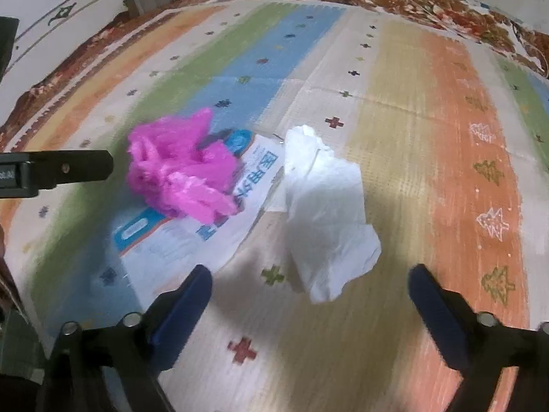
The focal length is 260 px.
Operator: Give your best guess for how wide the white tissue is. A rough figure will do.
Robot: Around 57 mm across.
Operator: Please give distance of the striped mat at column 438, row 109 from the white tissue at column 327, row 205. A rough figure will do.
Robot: Roughly 237 mm in a straight line.
